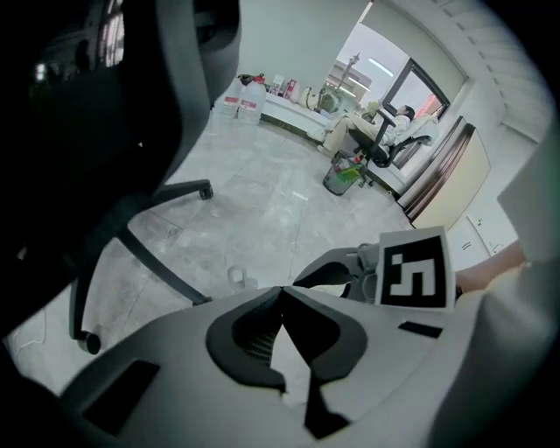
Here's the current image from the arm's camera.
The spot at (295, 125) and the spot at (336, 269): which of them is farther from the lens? the spot at (295, 125)
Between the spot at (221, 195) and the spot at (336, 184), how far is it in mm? about 786 mm
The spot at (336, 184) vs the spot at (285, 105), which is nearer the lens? the spot at (336, 184)
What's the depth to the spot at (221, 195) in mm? about 569 mm
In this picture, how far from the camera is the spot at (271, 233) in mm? about 553 mm
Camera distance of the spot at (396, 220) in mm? about 1297 mm
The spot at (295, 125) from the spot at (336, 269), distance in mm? about 1992 mm
